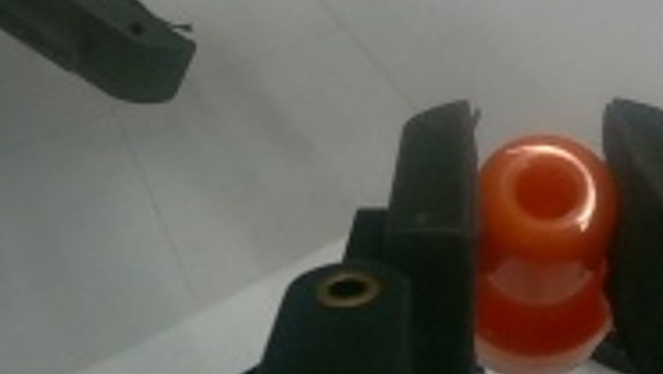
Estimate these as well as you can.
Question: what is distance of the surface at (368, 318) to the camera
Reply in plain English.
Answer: Its depth is about 2.6 inches.

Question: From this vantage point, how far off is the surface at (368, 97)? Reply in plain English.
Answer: It's 11.1 inches away.

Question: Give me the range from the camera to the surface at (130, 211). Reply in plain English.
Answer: Close to 10.3 inches.

